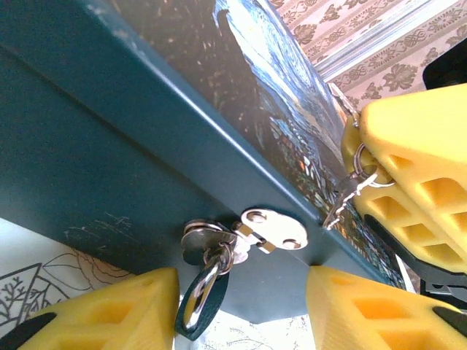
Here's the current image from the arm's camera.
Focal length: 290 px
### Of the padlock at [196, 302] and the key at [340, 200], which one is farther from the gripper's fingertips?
key

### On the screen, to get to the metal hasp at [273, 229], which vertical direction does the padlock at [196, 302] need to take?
up

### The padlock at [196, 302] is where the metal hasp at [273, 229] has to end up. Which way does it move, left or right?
left

